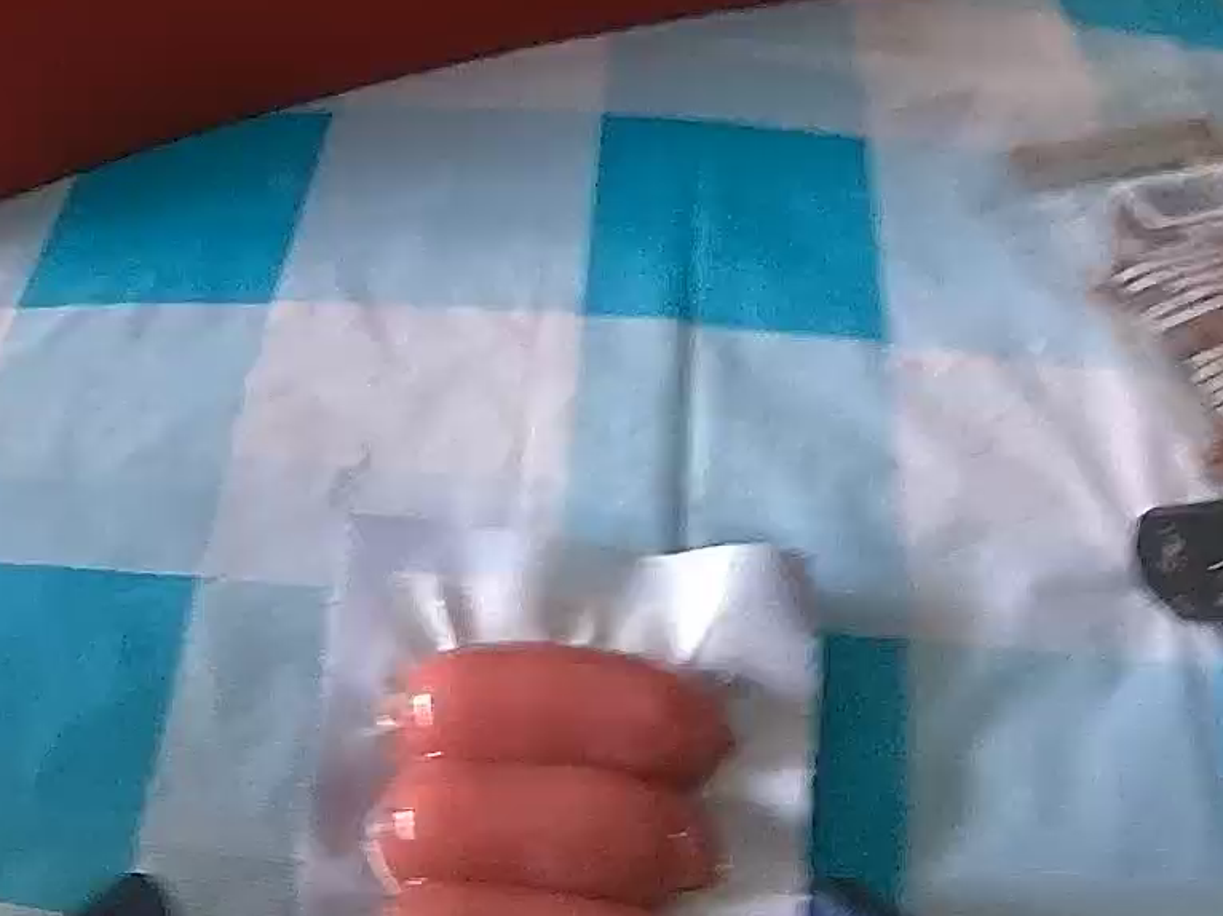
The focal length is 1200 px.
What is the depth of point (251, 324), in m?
0.21
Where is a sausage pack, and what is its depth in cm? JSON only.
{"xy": [556, 857], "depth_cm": 14.2}
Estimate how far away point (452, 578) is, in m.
0.17
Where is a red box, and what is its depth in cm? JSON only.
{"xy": [130, 0], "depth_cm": 19.9}
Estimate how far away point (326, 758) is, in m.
0.16
